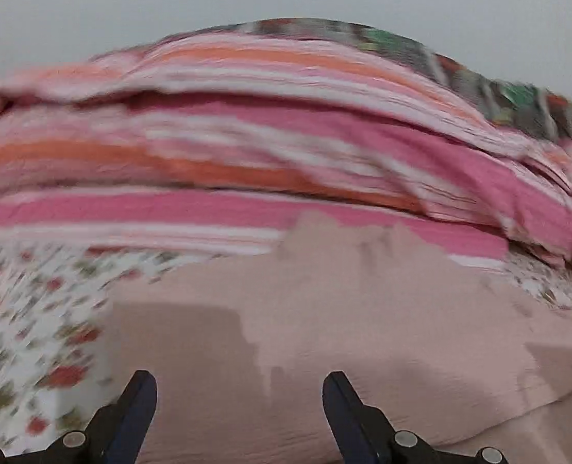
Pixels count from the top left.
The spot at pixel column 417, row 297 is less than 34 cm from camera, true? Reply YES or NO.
YES
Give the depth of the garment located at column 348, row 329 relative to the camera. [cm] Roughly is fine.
21
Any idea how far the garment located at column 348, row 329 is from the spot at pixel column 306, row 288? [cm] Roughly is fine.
5
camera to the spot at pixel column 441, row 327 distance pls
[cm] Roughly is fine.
23
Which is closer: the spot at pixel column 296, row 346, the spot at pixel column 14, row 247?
spot at pixel column 296, row 346
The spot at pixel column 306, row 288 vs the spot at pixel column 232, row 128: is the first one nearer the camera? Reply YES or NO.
YES
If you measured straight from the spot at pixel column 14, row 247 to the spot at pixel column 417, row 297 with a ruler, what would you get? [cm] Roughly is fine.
42
